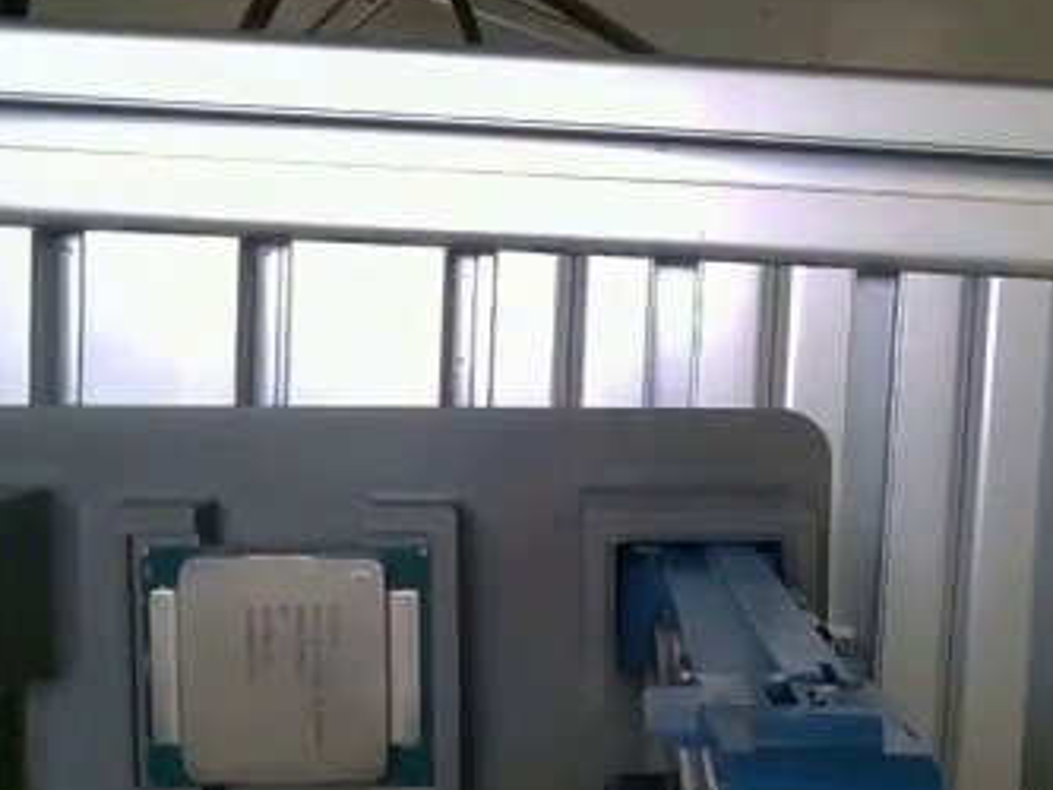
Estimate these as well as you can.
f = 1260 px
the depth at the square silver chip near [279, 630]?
About 22.8 cm from the camera.
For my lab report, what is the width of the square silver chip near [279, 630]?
I'd put it at 3.7 cm.
